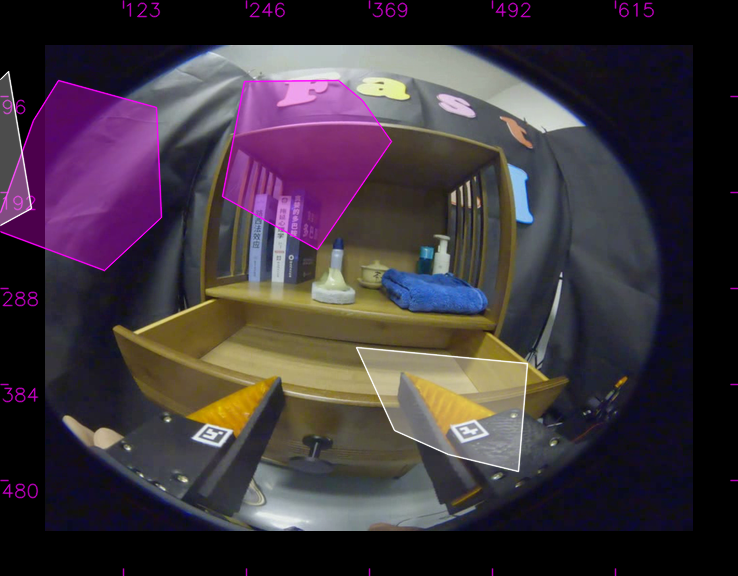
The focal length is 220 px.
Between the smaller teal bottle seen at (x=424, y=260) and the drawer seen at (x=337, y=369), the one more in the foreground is the drawer.
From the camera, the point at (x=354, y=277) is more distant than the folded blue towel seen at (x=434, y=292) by 0.32 m.
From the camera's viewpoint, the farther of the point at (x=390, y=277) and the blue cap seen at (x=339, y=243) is the blue cap seen at (x=339, y=243).
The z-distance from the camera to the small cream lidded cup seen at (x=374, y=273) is 0.56 m.
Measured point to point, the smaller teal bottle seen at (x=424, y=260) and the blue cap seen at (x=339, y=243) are 0.24 m apart.
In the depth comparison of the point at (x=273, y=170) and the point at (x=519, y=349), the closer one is the point at (x=273, y=170).
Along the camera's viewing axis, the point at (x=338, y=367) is 0.36 m out.
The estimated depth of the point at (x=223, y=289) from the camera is 0.35 m.
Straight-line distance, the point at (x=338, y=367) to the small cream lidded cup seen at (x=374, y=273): 0.29 m.
